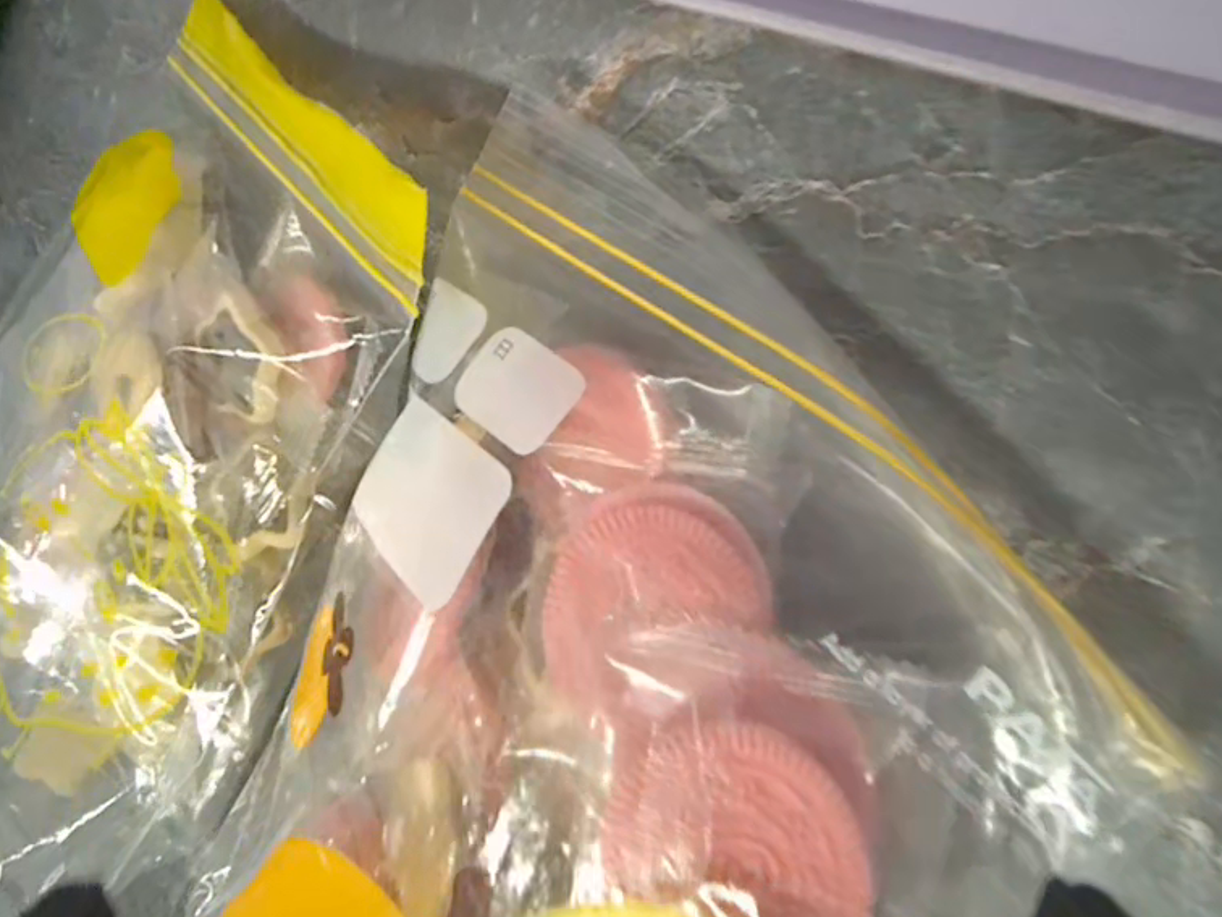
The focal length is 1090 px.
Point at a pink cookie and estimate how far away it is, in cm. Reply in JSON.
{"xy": [655, 557], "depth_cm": 19.9}
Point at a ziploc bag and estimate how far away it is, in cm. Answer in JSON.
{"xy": [611, 874], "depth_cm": 17.9}
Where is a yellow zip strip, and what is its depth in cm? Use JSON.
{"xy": [1129, 699], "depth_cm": 17.2}
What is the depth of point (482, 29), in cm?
27.6
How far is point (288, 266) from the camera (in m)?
0.268
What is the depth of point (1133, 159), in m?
0.182
